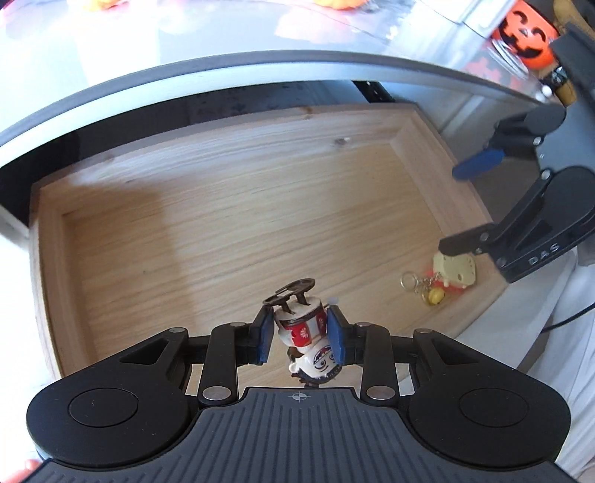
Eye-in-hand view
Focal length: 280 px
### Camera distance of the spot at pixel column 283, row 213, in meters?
0.248 meters.

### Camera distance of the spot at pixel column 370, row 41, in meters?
0.125 meters.

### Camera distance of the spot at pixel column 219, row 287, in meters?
0.217 meters.

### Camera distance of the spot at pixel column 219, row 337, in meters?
0.089 meters.

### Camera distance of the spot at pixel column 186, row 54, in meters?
0.088 meters.

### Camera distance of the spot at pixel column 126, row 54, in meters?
0.081 meters.

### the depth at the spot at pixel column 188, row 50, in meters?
0.089 meters.

